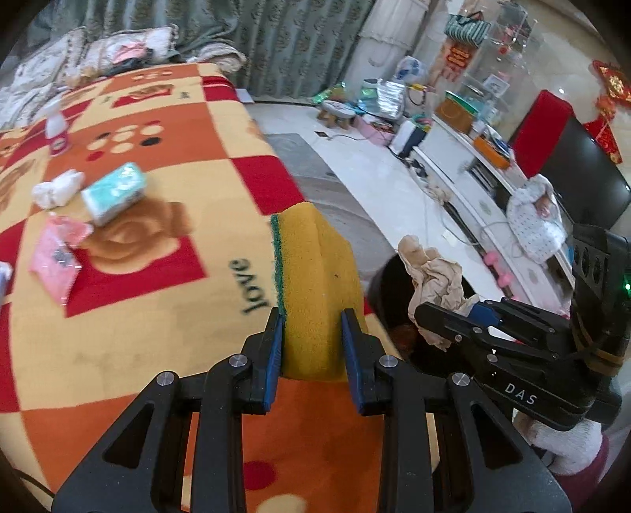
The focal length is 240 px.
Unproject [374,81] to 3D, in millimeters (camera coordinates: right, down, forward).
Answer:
(523, -1493, 1608)

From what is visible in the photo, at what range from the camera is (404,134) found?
1.62 metres

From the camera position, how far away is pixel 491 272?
1.24 meters

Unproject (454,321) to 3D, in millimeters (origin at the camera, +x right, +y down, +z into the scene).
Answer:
(89, 39, 130)

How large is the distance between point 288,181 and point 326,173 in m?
1.00

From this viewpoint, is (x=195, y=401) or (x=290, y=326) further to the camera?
(x=290, y=326)

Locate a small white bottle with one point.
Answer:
(55, 130)

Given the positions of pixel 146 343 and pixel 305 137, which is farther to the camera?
pixel 305 137

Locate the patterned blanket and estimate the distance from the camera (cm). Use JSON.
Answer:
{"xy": [157, 300], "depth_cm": 18.1}

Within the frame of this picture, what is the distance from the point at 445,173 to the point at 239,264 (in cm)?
168.9

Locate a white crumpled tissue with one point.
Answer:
(57, 190)

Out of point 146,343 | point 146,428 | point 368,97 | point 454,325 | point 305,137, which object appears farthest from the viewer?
point 368,97

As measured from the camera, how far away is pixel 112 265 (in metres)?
0.18

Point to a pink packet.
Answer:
[59, 257]

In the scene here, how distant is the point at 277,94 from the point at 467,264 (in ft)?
6.72

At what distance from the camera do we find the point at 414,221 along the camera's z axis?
4.107ft

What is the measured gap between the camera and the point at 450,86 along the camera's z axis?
4.578ft

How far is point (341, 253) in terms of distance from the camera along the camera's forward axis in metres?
0.14

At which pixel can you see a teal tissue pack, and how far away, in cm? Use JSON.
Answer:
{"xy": [114, 193], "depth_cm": 19.8}

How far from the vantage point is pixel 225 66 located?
2.853 ft

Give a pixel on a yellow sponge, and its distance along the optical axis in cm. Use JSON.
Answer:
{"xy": [315, 284], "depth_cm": 10.8}

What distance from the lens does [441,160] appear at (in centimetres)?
143.8

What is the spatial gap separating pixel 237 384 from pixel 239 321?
13.3 cm
